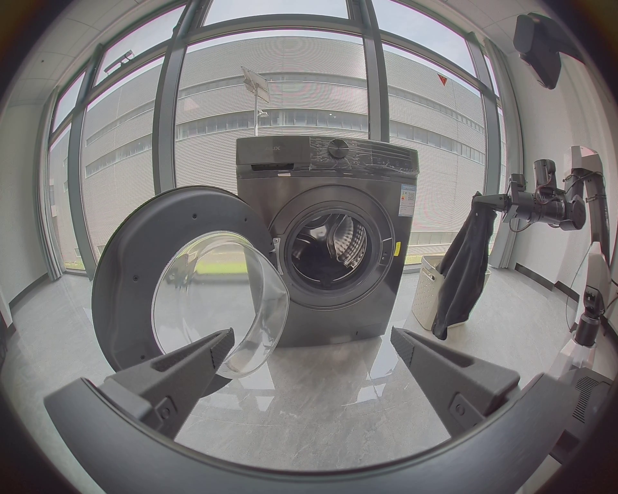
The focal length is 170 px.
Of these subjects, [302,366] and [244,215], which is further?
[302,366]

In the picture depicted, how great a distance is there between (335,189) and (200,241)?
38.6cm

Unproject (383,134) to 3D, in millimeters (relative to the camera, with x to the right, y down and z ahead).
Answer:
(475, -707, 882)

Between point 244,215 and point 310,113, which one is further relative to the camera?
point 310,113

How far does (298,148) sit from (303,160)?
4.2 centimetres

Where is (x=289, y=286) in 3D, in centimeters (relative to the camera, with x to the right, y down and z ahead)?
(-6.7, 13.9, 58.1)

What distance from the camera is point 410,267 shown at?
136.3 cm

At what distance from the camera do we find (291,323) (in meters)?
0.636

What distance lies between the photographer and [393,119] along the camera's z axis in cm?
93.6

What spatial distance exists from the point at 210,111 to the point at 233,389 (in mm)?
1579

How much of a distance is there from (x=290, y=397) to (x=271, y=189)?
28.21 inches

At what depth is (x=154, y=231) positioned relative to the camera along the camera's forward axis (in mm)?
177

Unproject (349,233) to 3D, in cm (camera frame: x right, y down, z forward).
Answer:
(13.9, -4.4, 56.5)

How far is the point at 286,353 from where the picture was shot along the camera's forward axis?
0.671 metres

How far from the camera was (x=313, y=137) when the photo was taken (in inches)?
17.03

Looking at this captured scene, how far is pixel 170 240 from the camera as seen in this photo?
0.202m

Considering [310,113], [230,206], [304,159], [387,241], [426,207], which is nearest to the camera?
[230,206]

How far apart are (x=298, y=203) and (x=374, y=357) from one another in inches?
28.32

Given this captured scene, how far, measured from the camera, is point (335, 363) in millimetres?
620

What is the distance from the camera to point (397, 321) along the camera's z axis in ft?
2.745

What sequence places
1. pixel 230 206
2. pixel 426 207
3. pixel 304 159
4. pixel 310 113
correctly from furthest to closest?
pixel 426 207
pixel 310 113
pixel 304 159
pixel 230 206

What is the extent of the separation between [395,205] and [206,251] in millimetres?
550

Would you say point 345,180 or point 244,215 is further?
point 345,180
